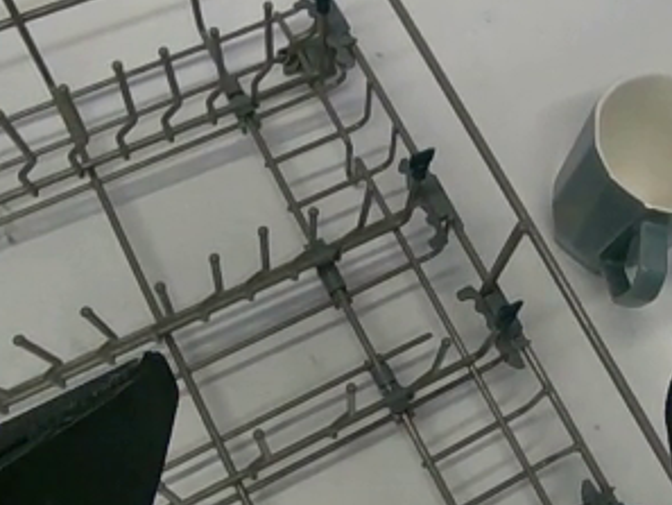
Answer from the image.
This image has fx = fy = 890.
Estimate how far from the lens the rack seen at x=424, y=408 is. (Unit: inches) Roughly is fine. about 19 in
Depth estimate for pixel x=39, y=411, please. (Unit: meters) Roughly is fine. about 0.12 m
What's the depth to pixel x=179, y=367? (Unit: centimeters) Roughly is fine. about 48 cm
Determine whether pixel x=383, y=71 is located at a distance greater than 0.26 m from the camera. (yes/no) yes
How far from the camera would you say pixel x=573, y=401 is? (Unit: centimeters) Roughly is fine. about 49 cm
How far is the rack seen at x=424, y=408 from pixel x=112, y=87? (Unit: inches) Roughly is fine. about 10 in
